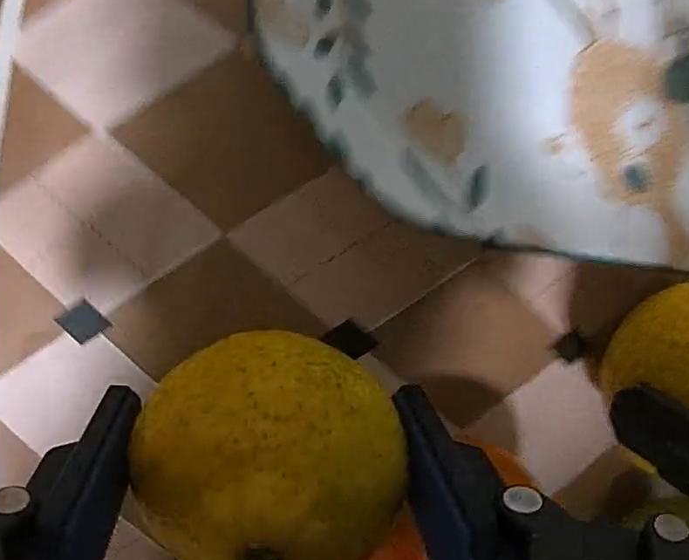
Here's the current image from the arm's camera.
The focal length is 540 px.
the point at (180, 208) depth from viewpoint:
154 mm
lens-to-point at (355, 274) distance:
165 mm
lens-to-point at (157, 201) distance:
152 mm
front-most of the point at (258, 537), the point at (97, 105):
The point at (258, 537)
